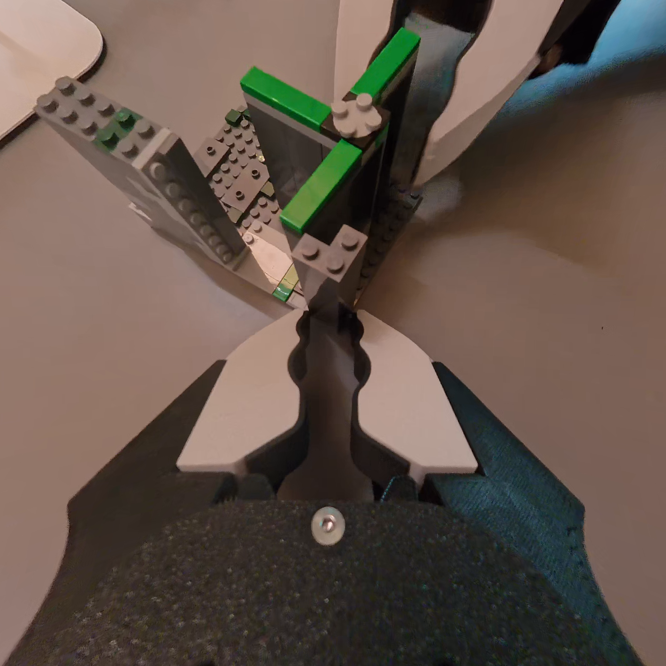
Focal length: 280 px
point (370, 193) camera distance: 0.11 m
point (567, 44) depth value: 0.15 m
sensor-to-point (177, 418) distance: 0.07 m
point (58, 112) vs point (637, 477) nearer: point (58, 112)
